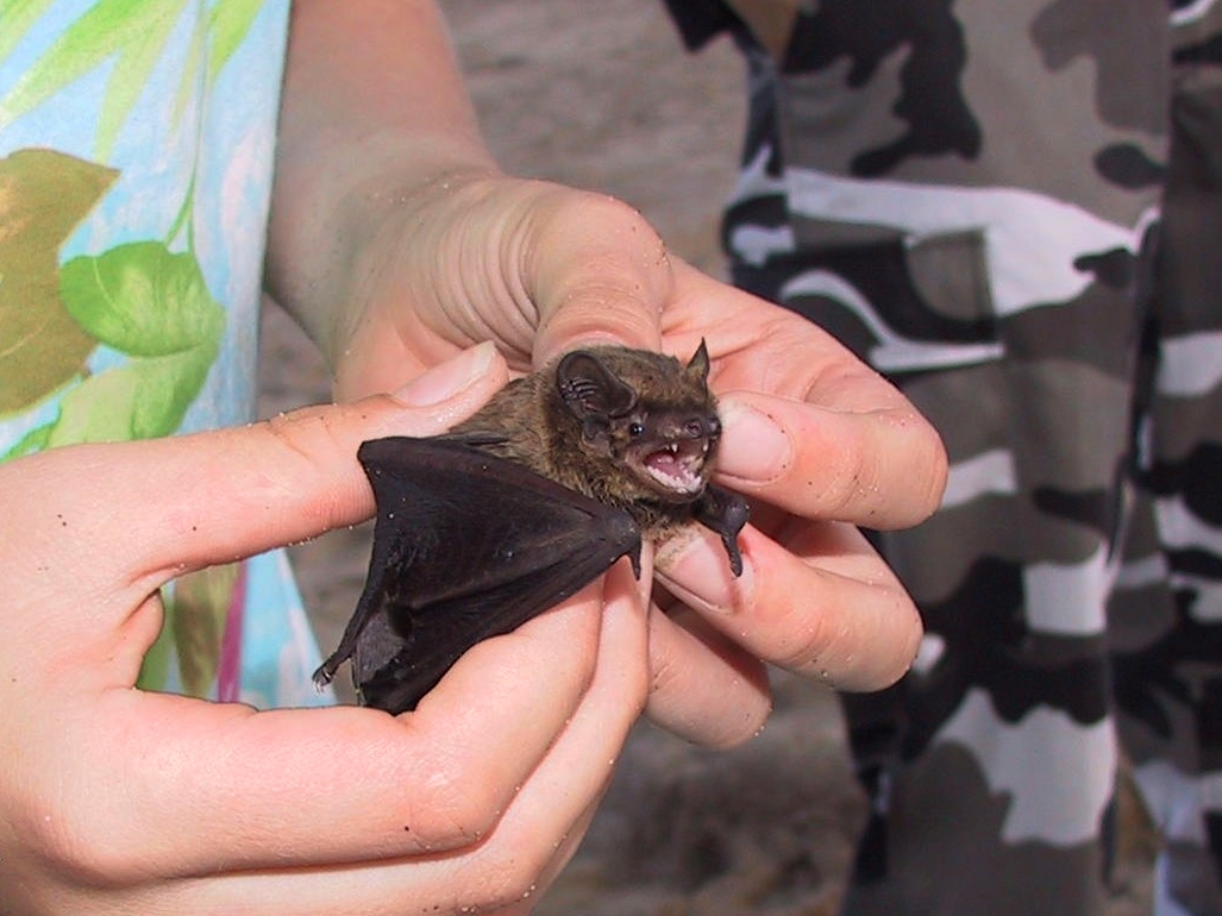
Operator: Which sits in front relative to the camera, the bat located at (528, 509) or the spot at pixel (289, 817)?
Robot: The spot at pixel (289, 817)
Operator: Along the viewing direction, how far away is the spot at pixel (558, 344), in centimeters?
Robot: About 32.3 centimeters
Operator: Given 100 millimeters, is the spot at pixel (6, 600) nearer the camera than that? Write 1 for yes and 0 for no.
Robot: 0
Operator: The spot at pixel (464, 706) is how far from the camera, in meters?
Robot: About 0.276 meters
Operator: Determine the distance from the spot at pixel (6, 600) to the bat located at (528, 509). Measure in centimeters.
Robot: About 8.4 centimeters
